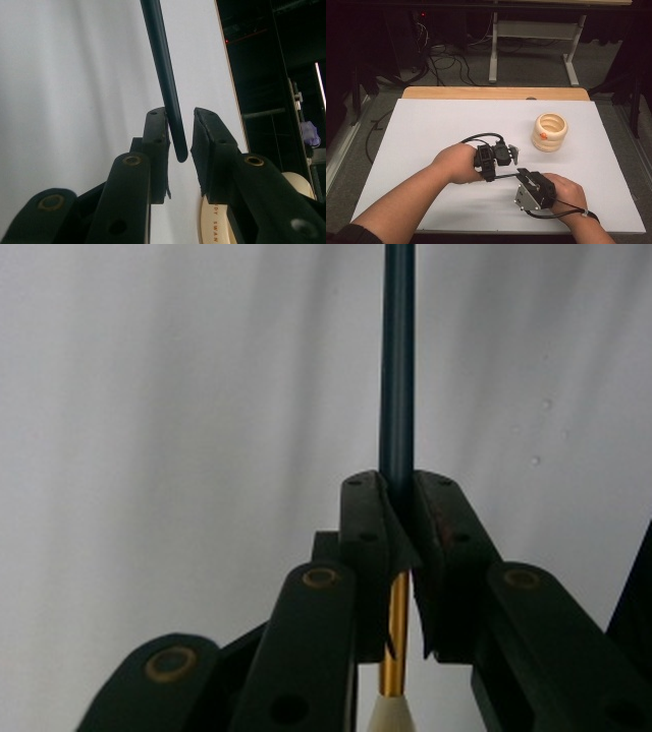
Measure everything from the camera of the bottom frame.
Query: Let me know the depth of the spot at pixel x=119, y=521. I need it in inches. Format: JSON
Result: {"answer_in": 7.7}
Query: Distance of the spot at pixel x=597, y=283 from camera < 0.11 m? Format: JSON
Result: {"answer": false}
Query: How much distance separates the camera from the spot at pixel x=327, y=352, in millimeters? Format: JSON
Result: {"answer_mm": 171}
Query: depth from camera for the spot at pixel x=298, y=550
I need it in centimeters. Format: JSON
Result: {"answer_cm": 19.3}
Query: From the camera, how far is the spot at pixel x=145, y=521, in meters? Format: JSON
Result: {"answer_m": 0.195}
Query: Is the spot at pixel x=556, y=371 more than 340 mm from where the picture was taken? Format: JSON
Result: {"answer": false}
